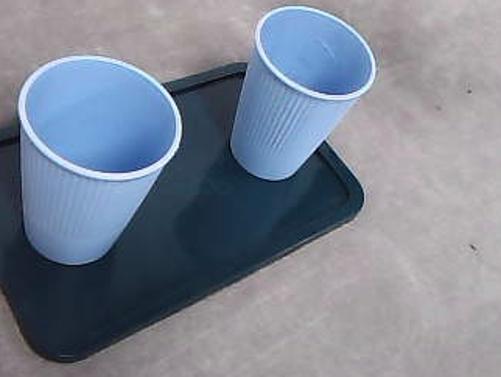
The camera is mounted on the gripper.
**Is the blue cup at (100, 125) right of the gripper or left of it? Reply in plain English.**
The side of the gripper that the blue cup at (100, 125) is on is the left.

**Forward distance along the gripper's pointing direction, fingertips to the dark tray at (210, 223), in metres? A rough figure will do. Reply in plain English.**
Counting only the direction the gripper points, the dark tray at (210, 223) is ahead of the jaw tips by 0.33m.

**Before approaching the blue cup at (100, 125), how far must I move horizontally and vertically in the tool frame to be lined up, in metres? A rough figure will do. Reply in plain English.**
To center the blue cup at (100, 125) on the tool axis, the gripper moves 0.09m left and 0.06m down.

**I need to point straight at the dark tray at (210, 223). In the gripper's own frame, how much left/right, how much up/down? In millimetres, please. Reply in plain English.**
To center the dark tray at (210, 223) on the tool axis, the gripper moves 34mm left and 140mm down.

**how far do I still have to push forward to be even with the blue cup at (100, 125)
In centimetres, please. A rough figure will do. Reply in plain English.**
The remaining forward travel before the fingers are even with the blue cup at (100, 125) is 29cm.

